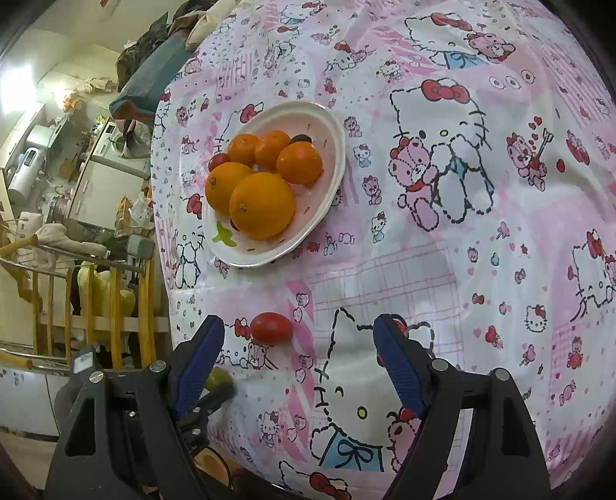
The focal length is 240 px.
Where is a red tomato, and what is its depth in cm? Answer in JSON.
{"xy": [270, 329], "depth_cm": 19.6}
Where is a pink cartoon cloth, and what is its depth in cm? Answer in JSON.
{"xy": [469, 221], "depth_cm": 13.2}
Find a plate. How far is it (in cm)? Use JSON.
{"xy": [300, 117], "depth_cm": 23.4}
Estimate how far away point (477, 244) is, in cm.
12.6
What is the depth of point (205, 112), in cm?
36.8
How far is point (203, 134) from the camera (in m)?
0.36
